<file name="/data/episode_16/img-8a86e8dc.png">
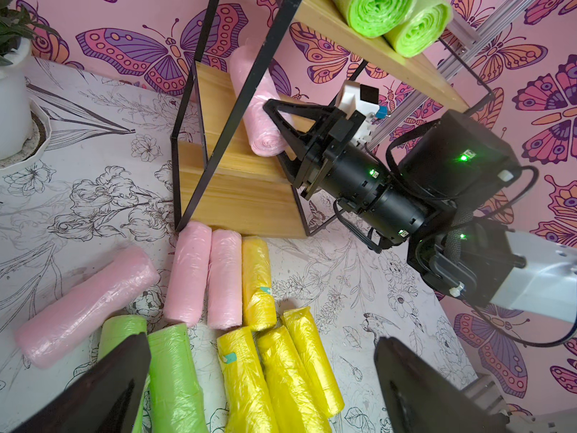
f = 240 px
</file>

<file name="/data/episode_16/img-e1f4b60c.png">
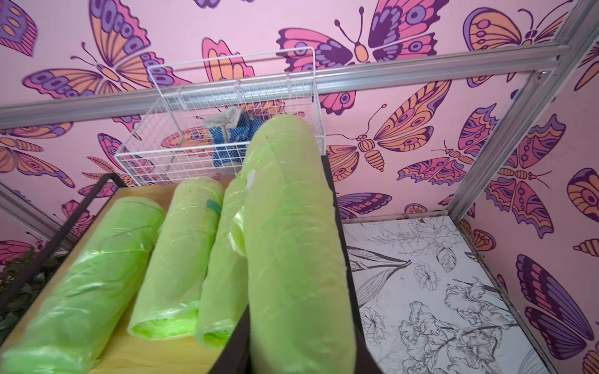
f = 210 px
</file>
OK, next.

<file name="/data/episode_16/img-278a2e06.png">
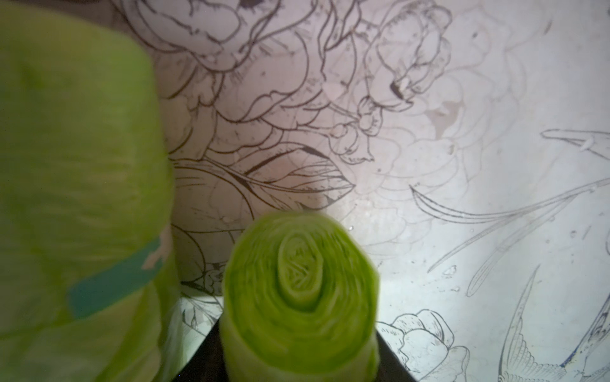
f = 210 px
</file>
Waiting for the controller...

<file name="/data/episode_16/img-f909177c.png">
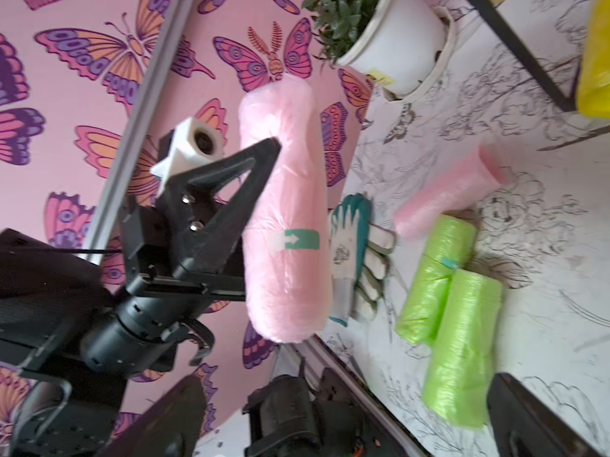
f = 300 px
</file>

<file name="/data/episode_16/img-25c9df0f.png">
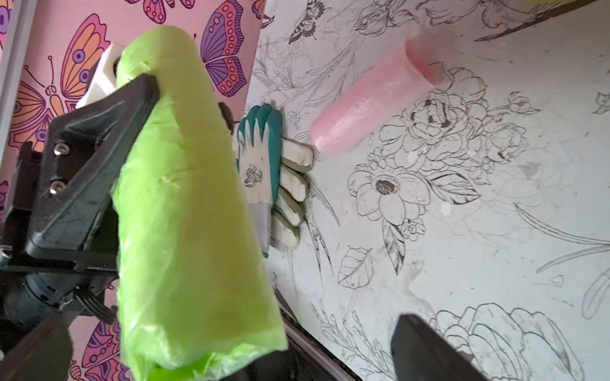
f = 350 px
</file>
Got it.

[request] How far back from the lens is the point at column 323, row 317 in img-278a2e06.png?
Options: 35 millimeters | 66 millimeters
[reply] 66 millimeters
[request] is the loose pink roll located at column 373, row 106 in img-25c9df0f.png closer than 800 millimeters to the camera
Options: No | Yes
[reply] Yes
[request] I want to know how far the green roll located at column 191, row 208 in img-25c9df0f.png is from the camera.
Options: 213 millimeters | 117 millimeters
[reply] 117 millimeters
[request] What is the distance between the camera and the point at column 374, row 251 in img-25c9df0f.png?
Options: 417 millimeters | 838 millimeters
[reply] 417 millimeters
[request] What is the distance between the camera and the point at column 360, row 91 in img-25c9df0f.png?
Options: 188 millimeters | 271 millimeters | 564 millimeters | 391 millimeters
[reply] 391 millimeters
